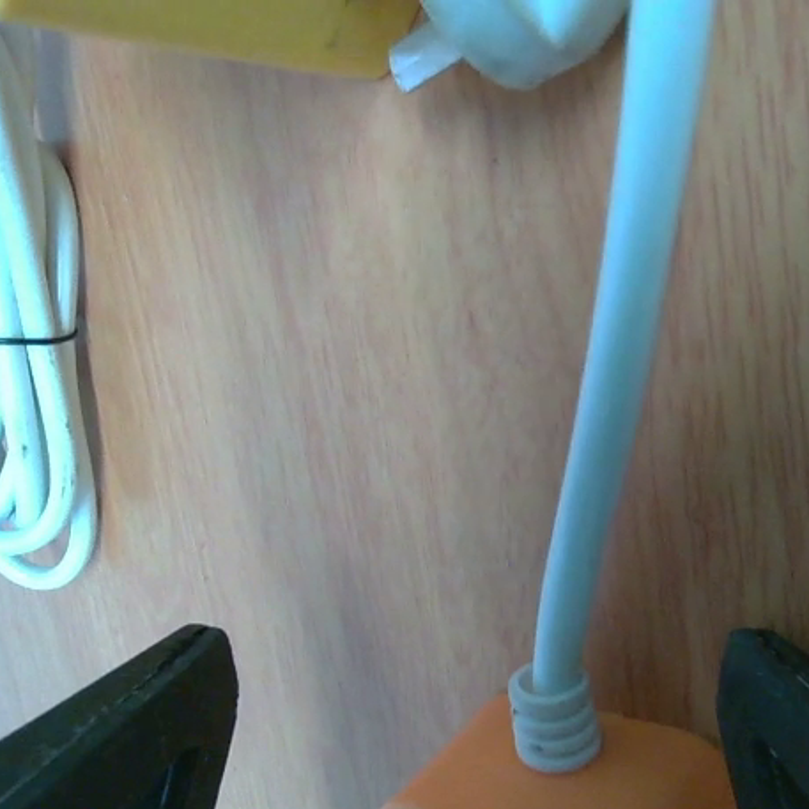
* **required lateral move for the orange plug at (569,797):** right
